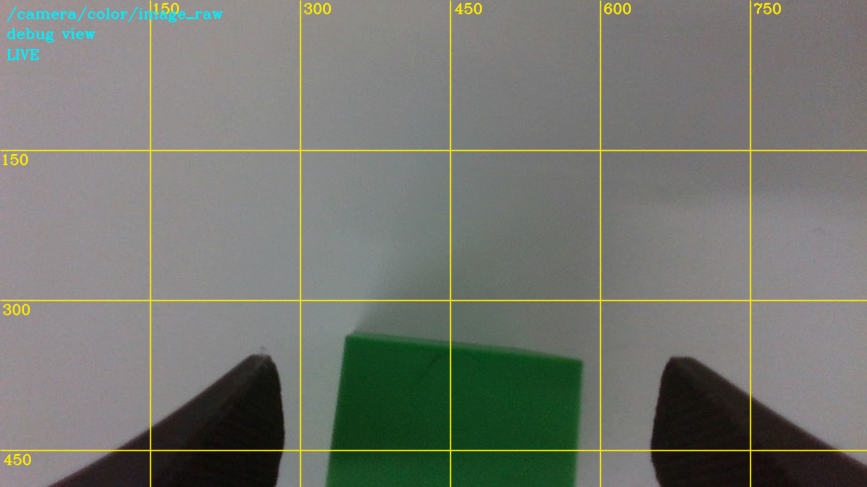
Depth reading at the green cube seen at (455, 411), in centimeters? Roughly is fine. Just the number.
14
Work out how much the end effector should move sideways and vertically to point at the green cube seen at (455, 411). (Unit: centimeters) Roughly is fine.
0 left, then 1 down
